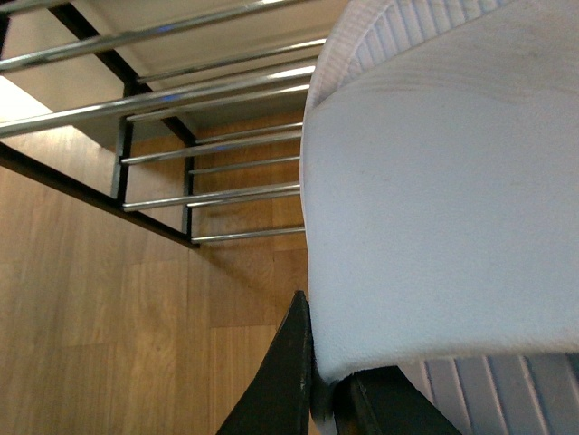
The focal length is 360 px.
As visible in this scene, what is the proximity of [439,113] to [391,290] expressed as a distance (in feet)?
0.144

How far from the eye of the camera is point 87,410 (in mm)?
590

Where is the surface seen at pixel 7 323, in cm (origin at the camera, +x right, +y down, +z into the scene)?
(-53.1, 19.1, 67.2)

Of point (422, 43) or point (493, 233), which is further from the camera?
point (422, 43)

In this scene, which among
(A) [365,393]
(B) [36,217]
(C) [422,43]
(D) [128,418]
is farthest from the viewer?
(B) [36,217]

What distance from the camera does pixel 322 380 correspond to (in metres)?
0.069

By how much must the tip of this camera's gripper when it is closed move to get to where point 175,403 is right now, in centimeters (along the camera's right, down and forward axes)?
(-18.9, 26.5, 46.4)

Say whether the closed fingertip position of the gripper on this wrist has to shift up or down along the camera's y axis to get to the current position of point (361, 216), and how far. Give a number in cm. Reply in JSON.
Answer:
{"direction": "up", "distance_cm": 2.4}

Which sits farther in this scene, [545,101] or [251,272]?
[251,272]

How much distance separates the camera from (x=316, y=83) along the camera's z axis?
11.3 centimetres

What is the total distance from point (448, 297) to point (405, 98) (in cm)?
5.2

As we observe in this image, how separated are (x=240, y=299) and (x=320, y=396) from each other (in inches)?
21.18

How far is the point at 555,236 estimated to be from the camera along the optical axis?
6.2 cm

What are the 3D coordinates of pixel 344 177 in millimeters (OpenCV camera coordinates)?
(13, -10, 83)

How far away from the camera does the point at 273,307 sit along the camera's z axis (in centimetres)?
57.6

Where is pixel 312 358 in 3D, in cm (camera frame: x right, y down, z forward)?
(0.4, 2.6, 6.9)

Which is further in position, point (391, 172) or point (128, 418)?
point (128, 418)

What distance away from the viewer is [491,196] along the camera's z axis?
6.8 centimetres

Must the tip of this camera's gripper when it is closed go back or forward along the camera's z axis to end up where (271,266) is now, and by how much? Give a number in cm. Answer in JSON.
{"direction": "forward", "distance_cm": 49.7}

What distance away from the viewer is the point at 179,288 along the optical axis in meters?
0.621

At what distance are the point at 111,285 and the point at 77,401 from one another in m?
0.196

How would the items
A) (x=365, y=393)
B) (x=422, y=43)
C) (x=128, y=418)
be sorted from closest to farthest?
1. (x=365, y=393)
2. (x=422, y=43)
3. (x=128, y=418)

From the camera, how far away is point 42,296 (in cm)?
67.4

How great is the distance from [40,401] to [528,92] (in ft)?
2.596

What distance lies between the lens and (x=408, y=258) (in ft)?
0.220

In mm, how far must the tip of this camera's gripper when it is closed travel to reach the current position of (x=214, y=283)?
534
